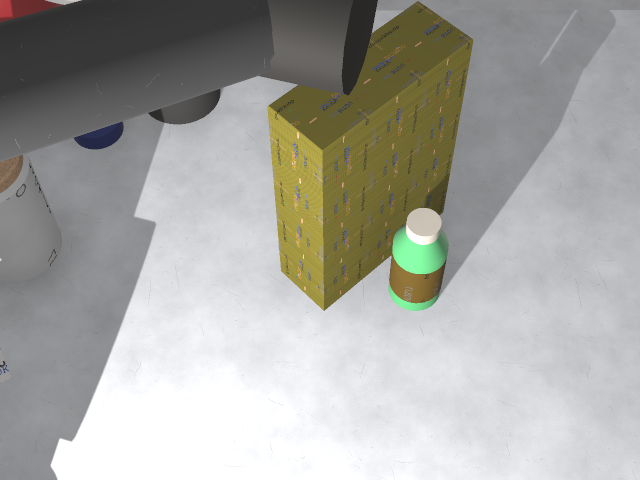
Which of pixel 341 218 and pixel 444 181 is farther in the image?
pixel 444 181

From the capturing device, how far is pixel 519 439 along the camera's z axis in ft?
2.72

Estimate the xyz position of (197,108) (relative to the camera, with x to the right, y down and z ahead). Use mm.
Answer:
(-131, -141, 1015)

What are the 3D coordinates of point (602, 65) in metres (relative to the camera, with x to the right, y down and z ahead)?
(0.319, -0.197, 1.069)

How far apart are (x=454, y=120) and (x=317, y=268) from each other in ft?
0.58

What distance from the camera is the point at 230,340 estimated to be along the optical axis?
2.900 ft

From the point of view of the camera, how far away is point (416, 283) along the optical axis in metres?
0.86

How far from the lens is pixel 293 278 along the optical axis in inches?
35.79

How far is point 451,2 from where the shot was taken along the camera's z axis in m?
2.12

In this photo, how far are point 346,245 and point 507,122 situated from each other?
0.953 feet

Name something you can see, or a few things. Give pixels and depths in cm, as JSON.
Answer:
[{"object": "box", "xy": [367, 153], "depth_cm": 75.1}]

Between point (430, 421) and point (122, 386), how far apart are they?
279mm

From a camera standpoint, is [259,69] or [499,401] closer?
[259,69]

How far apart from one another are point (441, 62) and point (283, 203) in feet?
0.59

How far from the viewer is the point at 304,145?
0.71m

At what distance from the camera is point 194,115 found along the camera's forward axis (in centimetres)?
102.1

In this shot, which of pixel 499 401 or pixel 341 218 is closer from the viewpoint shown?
pixel 341 218

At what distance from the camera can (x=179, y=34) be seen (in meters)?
0.40
